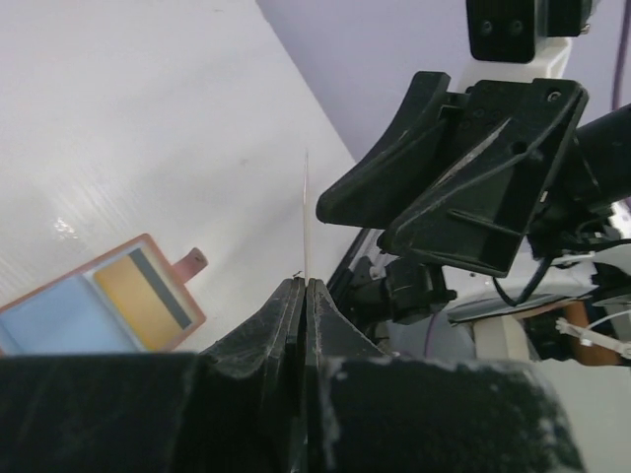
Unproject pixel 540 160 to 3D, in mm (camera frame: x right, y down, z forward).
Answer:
(110, -40, 186)

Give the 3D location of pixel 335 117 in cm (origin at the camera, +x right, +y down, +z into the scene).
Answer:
(3.8, -25.0, 78.3)

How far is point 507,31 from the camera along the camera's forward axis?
0.212m

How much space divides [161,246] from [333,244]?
0.951 feet

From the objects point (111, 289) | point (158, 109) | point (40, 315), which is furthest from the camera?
point (158, 109)

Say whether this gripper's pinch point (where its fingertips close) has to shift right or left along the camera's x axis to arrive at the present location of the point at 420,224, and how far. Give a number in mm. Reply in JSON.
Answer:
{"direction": "right", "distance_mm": 49}

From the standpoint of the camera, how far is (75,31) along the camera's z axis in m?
0.383

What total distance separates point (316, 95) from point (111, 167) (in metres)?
0.509

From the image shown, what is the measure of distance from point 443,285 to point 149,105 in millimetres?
405

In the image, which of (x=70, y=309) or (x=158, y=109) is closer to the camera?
(x=70, y=309)

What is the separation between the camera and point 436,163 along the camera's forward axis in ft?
0.746

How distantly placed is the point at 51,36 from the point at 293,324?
0.422m

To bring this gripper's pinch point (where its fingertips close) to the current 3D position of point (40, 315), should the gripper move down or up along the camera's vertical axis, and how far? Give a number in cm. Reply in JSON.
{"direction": "down", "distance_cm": 3.8}

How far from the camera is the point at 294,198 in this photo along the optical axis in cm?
56.9

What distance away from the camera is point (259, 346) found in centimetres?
8.1

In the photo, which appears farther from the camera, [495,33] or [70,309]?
[70,309]

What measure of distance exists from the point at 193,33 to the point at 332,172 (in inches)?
11.81

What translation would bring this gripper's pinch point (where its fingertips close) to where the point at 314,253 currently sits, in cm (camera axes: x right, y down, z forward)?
(0.0, 0.2, 40.9)

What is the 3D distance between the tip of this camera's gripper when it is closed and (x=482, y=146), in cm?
11.1

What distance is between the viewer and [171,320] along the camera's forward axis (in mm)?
353

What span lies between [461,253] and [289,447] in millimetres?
141

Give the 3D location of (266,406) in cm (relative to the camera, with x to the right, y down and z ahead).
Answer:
(-0.7, 2.2, 5.2)

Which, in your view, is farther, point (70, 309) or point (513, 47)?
point (70, 309)

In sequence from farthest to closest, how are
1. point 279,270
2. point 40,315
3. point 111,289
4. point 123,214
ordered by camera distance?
point 279,270, point 123,214, point 111,289, point 40,315

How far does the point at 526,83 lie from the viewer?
0.666 ft

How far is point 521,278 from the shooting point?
0.457 metres

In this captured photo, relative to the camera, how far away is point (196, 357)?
0.114 ft
